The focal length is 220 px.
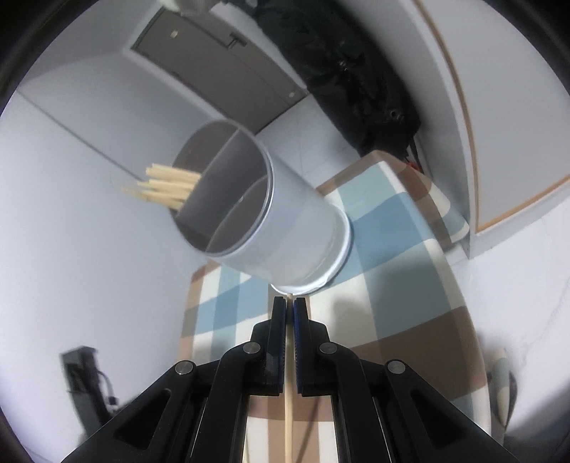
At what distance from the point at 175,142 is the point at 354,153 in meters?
1.443

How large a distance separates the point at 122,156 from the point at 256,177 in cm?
149.2

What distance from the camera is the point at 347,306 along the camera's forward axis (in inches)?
7.44

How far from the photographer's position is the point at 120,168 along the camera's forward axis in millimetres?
1023

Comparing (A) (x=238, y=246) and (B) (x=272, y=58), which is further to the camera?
(B) (x=272, y=58)

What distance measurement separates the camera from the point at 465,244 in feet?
1.408

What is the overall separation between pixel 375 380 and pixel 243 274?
28.7 centimetres

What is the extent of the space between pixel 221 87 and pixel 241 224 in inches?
98.36

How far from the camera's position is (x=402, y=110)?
0.956ft

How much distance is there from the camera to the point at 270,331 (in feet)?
0.294

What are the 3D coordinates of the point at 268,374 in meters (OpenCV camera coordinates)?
(-0.008, 0.046, 0.069)

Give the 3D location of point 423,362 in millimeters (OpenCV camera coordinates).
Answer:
(94, 82, 119)

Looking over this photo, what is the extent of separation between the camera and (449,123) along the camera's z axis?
20.8 centimetres

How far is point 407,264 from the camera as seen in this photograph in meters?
0.165

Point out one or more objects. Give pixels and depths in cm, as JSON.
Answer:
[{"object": "holder", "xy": [285, 228], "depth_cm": 16.4}]

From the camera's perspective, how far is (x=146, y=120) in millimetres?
1300

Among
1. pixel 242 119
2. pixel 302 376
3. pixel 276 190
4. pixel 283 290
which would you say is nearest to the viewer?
pixel 302 376

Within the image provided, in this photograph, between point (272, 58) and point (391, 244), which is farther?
point (272, 58)
